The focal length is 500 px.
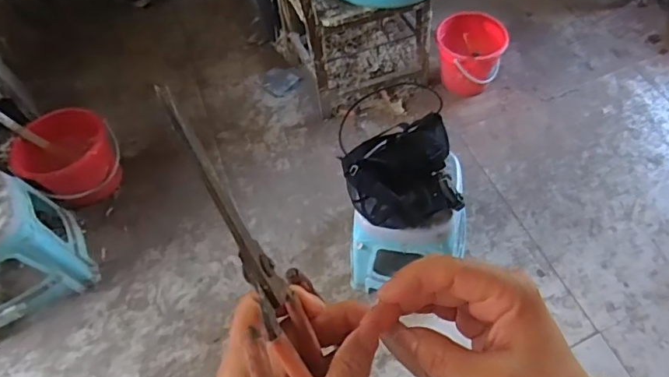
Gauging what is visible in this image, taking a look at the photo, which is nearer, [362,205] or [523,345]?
[523,345]

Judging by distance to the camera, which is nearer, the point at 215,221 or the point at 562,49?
the point at 215,221

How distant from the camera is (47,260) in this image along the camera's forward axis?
1.50m

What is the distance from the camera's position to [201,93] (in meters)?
2.08

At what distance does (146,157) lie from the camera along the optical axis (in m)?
1.89

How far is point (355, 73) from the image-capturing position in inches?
78.83

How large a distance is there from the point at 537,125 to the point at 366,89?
68.5cm

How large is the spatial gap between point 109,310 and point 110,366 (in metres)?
0.18

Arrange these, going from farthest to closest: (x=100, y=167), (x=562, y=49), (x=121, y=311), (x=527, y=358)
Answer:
(x=562, y=49) > (x=100, y=167) > (x=121, y=311) > (x=527, y=358)

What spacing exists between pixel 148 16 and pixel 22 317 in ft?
5.38

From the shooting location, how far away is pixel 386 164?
1236 mm

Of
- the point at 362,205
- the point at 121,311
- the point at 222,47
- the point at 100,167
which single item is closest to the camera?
the point at 362,205

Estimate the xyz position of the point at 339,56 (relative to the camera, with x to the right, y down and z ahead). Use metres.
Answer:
(0.029, -0.572, 2.132)

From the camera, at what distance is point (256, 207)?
171.1cm

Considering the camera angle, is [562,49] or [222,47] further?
[222,47]

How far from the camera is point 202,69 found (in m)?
2.27

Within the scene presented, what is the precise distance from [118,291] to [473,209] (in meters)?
1.13

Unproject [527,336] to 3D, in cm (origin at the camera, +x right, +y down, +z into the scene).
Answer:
(9.6, 7.3, 24.0)

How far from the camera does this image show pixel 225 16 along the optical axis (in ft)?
8.72

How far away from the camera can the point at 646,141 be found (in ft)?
5.67

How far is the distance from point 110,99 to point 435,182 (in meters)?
1.61

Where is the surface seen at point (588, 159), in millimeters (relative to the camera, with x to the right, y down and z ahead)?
(914, -104, 1676)

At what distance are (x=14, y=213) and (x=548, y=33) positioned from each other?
2085mm
